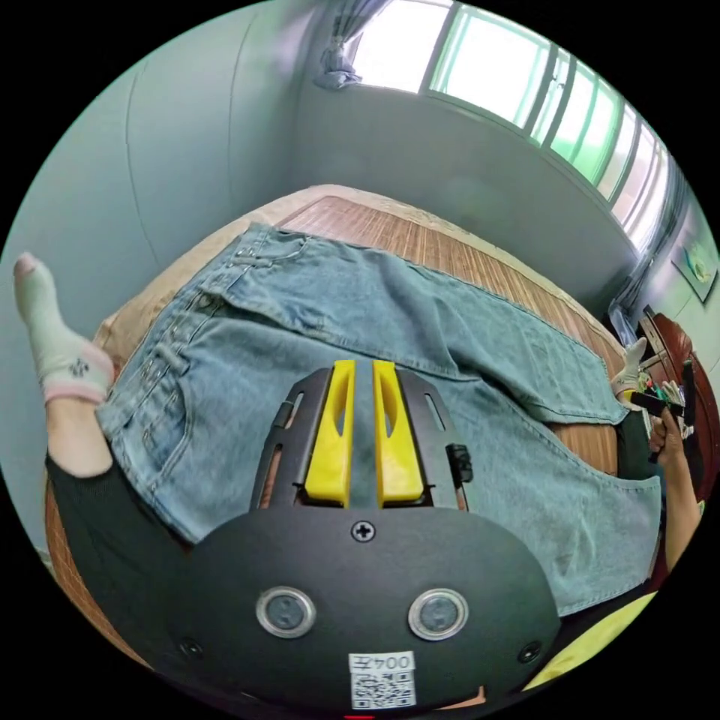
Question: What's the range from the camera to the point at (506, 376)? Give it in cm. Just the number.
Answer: 26.4

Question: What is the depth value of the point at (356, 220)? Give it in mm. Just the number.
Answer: 513

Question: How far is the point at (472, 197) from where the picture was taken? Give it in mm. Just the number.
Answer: 998

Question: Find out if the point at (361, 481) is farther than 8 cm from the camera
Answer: Yes.

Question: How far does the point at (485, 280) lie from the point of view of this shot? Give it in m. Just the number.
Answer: 0.485

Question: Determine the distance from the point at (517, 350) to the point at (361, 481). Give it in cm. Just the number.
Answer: 38.2

